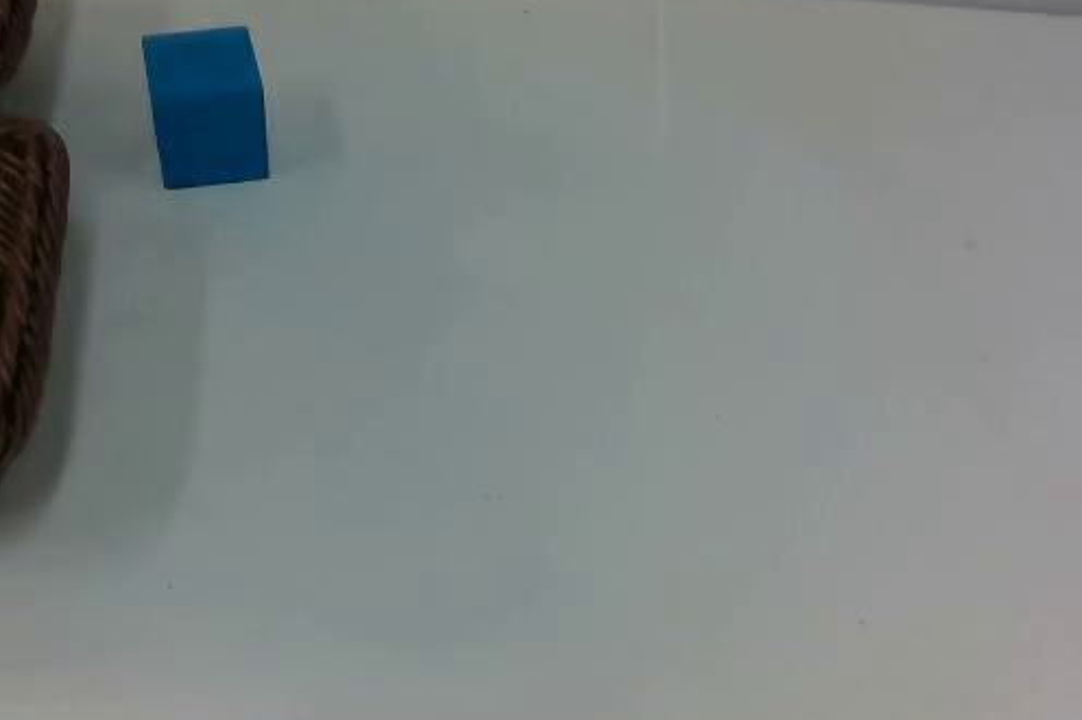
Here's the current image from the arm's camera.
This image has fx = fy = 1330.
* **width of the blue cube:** 48mm
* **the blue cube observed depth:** 584mm
